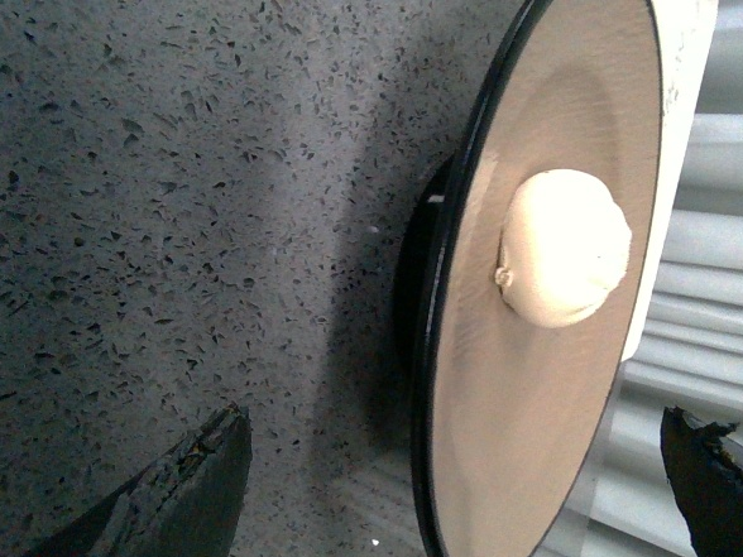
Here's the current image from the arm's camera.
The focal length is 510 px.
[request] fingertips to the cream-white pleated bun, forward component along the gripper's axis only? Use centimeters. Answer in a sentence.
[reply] Counting only the direction the gripper points, the cream-white pleated bun is ahead of the jaw tips by 7.7 centimetres.
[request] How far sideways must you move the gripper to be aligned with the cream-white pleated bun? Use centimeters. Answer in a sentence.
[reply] In the left-right direction, the cream-white pleated bun is displaced from the claw by 4.4 centimetres to the right.
